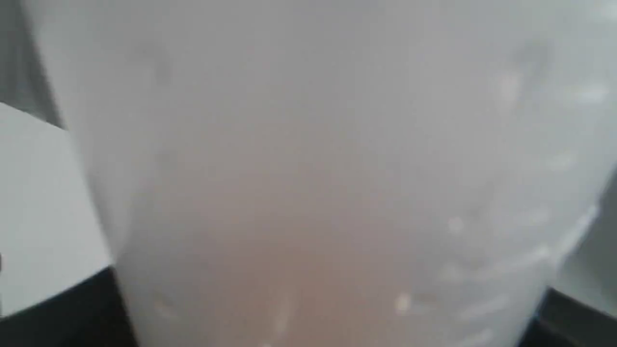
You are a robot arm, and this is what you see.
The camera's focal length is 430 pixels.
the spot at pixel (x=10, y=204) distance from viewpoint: 519 millimetres.
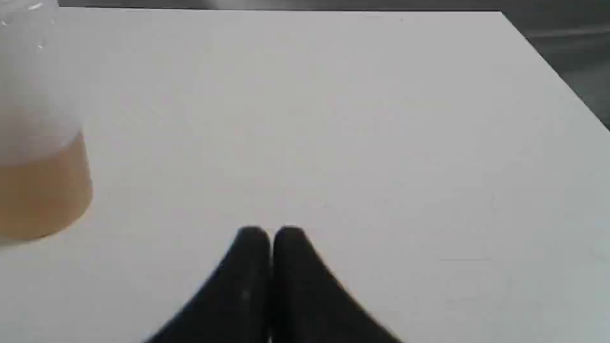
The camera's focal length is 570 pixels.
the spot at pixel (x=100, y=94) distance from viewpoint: 489 millimetres.
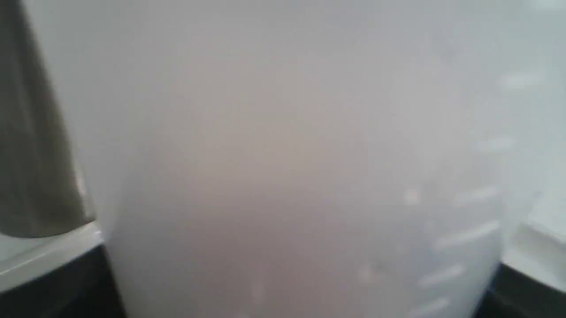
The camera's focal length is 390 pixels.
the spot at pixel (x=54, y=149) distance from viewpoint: 166 millimetres.
